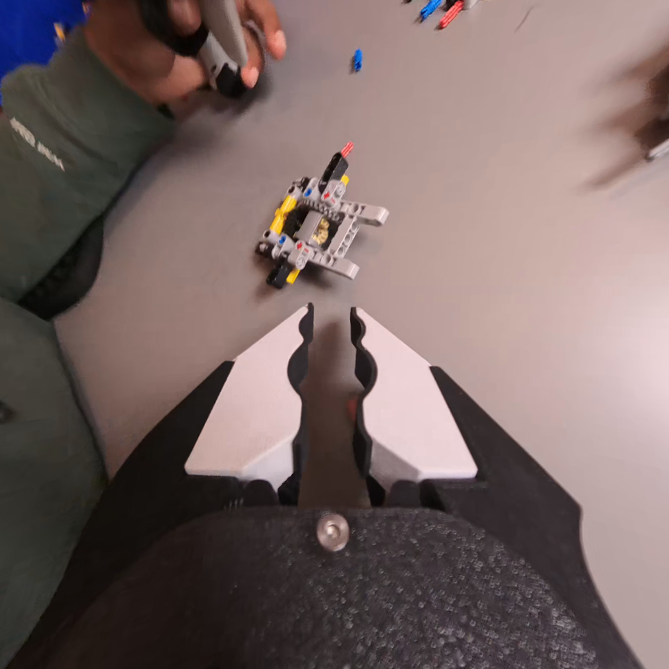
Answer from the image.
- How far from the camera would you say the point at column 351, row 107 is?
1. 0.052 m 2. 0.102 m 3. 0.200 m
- 3
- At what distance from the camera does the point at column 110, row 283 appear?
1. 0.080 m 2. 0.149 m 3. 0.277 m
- 3
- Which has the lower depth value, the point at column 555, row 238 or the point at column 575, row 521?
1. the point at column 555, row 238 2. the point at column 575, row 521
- 2
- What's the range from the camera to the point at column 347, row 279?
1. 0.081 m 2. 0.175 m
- 2
